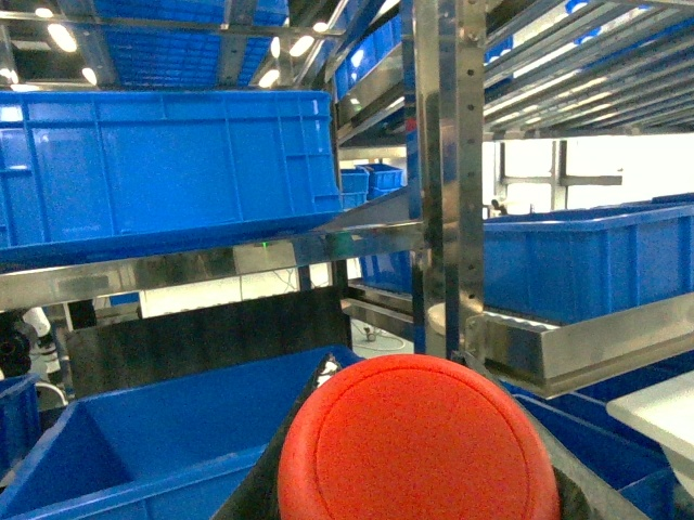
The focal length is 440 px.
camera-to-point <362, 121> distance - 106.8cm
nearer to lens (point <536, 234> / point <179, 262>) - point <179, 262>
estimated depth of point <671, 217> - 69.6cm
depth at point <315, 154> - 54.8cm
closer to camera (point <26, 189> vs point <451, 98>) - point <26, 189>
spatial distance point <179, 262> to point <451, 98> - 44.0cm
